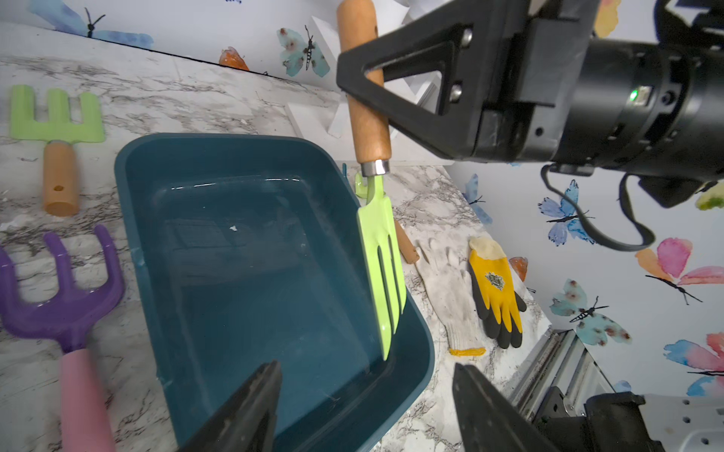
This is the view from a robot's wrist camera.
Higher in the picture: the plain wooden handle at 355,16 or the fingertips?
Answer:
the plain wooden handle at 355,16
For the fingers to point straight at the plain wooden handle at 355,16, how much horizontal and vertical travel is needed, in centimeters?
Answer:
left 0.5, up 11.7
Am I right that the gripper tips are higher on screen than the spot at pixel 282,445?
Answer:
yes
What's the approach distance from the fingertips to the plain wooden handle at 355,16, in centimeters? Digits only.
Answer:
8.0
